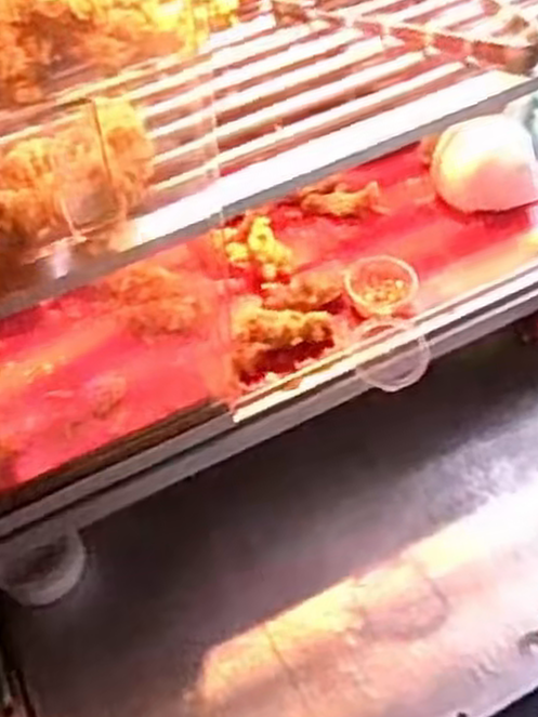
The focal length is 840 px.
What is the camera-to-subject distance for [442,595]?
0.668 metres

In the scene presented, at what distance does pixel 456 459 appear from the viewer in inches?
29.75

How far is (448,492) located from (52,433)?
13.41 inches

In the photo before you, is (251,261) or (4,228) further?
(251,261)

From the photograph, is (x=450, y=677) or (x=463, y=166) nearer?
(x=450, y=677)

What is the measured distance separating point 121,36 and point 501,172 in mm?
320

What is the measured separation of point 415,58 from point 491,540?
382 mm

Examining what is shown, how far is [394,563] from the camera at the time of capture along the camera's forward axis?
0.689m

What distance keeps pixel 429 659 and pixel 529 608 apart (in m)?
0.087

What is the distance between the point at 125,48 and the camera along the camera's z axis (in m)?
0.585

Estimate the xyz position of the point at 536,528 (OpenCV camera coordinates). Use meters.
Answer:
(0.217, 0.138, 0.702)

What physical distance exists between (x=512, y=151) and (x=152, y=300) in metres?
0.317

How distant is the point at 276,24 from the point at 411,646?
48.8 cm

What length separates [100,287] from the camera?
65.7 cm

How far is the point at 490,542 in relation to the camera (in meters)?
0.697

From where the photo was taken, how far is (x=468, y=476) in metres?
0.737

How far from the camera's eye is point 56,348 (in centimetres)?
63.6

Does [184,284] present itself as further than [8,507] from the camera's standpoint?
Yes

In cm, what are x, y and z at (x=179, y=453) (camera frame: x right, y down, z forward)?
(-6.3, 6.7, 58.9)

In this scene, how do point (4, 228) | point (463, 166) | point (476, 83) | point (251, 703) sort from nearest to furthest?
1. point (4, 228)
2. point (476, 83)
3. point (251, 703)
4. point (463, 166)

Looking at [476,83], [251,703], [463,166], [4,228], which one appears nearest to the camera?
[4,228]

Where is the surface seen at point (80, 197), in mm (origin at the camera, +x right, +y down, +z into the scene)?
(-96, -82, 421)

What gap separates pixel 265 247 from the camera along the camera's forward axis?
677 mm
